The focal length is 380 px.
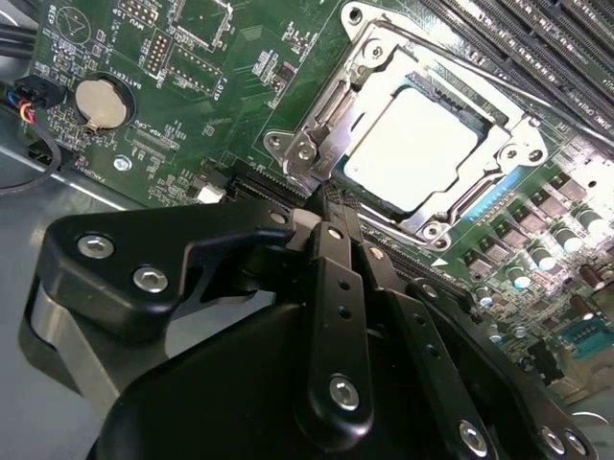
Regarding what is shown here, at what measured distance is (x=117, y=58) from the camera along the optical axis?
144 mm

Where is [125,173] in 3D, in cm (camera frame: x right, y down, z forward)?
(-8.2, -2.5, 17.2)

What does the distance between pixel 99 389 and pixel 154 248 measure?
2.7 cm

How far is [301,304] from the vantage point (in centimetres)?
8.9

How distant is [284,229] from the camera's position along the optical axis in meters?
0.107

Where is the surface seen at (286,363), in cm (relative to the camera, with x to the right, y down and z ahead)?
(-0.4, 2.6, 7.2)

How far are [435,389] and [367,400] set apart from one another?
0.052 ft

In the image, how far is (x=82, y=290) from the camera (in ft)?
0.215

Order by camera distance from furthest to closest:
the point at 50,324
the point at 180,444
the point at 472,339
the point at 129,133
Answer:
the point at 129,133 > the point at 472,339 > the point at 50,324 > the point at 180,444

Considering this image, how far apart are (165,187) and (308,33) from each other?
0.302ft

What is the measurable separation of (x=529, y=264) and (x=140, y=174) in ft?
0.633

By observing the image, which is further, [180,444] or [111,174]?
[111,174]

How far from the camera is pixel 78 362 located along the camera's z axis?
67 mm

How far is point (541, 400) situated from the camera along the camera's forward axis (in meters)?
0.087

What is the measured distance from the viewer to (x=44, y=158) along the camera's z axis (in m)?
0.161

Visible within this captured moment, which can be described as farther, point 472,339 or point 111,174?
point 111,174

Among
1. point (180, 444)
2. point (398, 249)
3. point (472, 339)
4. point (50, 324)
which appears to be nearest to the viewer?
point (180, 444)

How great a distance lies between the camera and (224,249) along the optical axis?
0.308 ft

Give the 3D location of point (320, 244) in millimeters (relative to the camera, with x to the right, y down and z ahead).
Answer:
(5, 5, 109)

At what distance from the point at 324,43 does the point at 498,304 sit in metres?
0.162

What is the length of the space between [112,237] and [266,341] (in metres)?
0.037

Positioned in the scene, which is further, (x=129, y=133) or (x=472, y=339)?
(x=129, y=133)

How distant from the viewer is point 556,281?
196 millimetres
